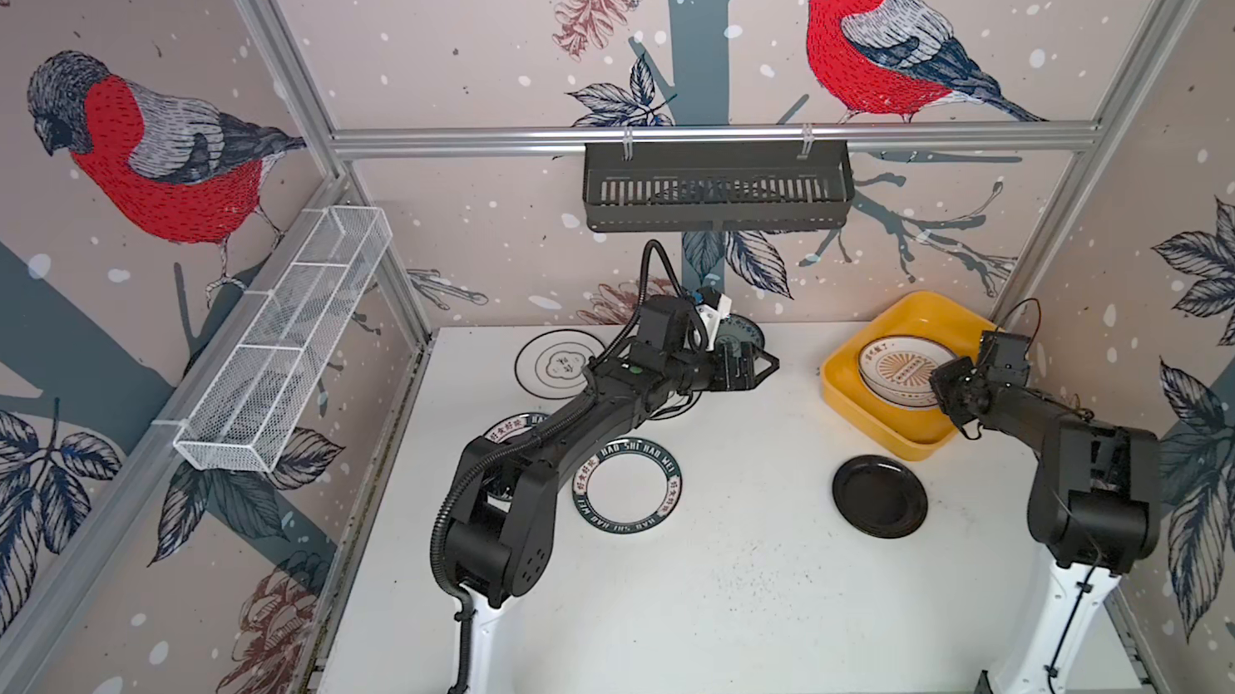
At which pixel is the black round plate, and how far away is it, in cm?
(875, 493), 96.8 cm
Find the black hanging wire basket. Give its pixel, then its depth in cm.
(674, 187), 107.8 cm
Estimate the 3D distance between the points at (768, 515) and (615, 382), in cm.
40.5
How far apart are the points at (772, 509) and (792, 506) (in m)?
0.033
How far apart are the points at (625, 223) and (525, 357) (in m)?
0.385
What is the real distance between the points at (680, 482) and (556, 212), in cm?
51.9
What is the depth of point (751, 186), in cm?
107.4
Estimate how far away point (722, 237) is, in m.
1.121
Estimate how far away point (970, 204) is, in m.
1.064
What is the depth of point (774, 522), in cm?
95.9
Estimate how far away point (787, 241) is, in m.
1.128
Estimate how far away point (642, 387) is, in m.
0.700
